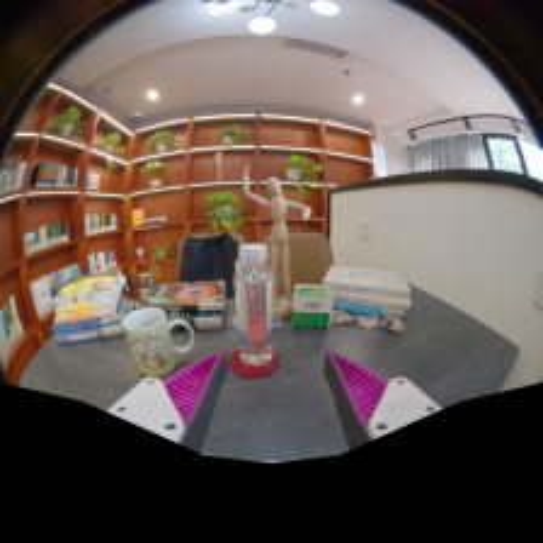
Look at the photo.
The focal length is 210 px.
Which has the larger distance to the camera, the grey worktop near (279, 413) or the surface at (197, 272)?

The surface at (197, 272) is more distant.

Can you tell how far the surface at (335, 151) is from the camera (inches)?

Somewhere near 83.2 inches.

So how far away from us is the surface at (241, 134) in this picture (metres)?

Depth: 1.930 metres.

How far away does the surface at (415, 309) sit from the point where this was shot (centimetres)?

Approximately 49.9 centimetres.

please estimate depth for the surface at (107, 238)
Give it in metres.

Looks like 1.749 metres.

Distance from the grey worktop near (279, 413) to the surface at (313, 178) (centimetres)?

Just about 229.8 centimetres.

